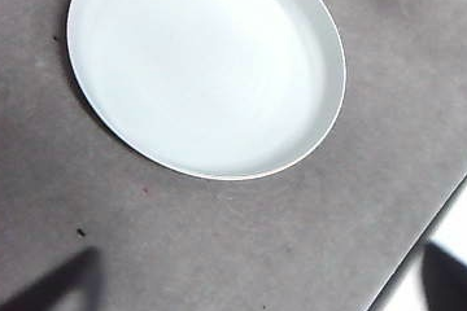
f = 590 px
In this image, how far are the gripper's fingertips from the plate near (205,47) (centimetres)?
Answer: 28.7 cm.
